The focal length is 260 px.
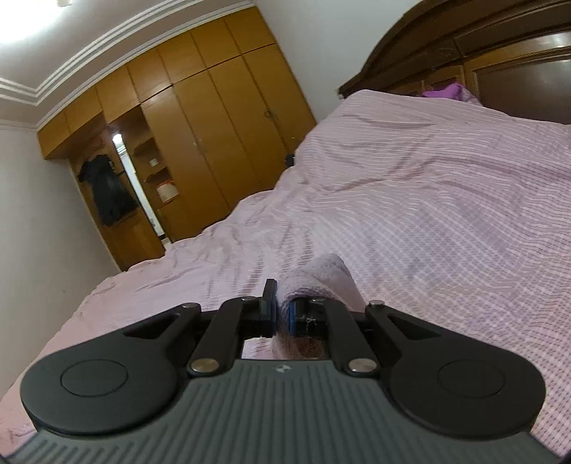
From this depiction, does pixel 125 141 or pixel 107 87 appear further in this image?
pixel 125 141

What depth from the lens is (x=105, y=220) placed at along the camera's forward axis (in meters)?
2.83

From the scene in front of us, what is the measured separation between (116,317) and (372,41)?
1986mm

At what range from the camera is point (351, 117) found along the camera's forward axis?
1.09 metres

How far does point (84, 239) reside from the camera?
8.792 feet

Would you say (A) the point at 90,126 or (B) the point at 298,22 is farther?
(A) the point at 90,126

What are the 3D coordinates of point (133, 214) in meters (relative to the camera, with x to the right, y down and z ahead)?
(-1.982, -0.139, 3.010)

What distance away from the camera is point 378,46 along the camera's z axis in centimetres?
124.9

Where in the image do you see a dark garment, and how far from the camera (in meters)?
(107, 189), 2.751 meters

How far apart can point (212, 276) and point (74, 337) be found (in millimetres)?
650

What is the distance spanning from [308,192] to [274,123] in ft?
6.78

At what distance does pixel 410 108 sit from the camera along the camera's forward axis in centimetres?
81.4

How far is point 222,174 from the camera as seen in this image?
2.83 m

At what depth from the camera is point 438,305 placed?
1.006 ft

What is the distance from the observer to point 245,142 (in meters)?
2.84

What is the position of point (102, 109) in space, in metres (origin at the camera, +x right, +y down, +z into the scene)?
(-2.216, -1.383, 2.387)

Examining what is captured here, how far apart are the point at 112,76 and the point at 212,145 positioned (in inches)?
65.42
